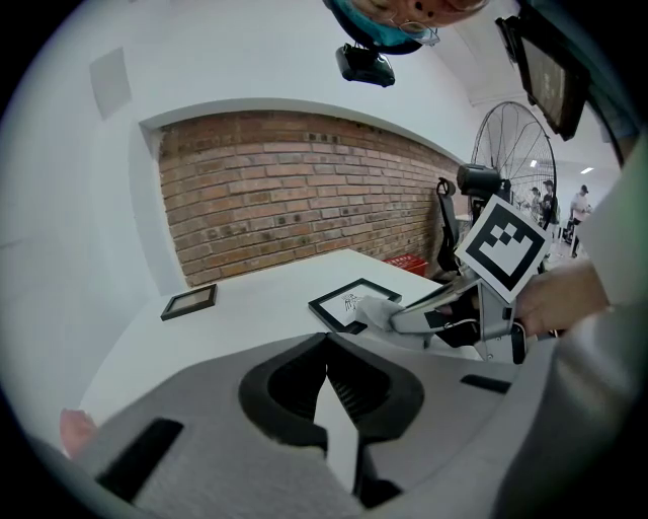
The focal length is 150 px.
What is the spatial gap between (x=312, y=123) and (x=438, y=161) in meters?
1.400

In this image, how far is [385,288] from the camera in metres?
0.309

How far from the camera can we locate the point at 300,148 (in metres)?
0.653

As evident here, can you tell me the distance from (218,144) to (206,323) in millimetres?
706

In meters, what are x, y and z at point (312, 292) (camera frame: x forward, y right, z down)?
(0.352, -0.028, 0.078)

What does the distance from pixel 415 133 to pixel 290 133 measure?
2.838 feet

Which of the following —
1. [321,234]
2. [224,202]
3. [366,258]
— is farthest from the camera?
[321,234]

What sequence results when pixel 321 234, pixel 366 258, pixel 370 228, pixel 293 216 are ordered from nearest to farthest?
pixel 366 258 < pixel 293 216 < pixel 321 234 < pixel 370 228

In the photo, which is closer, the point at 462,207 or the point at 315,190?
the point at 315,190

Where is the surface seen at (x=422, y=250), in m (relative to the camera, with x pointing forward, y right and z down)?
(1.331, 0.954, -0.080)

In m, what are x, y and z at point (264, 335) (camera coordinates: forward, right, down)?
(0.234, -0.101, 0.129)

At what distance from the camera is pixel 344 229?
87.6 cm

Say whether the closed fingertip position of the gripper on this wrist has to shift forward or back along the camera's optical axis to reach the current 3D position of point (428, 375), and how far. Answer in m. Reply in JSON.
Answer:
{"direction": "back", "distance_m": 0.063}

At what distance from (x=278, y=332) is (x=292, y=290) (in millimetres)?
140

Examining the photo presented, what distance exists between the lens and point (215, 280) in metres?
0.623

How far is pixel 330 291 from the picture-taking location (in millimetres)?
349

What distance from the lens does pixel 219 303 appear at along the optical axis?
1.090ft

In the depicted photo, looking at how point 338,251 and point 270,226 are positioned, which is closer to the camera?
point 338,251

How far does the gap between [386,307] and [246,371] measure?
0.620ft

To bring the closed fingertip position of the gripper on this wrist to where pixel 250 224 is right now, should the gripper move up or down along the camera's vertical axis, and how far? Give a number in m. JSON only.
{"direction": "up", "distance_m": 0.211}

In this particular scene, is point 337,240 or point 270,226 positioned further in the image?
point 337,240

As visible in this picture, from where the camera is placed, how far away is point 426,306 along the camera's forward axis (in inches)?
5.60

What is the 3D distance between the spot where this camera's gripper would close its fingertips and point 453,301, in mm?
117

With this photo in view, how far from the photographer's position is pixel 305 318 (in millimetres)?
267

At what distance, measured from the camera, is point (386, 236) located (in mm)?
1047

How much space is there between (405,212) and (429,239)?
1.740 ft

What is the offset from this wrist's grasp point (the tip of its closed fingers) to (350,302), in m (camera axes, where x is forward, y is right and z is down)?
(0.177, 0.043, 0.031)
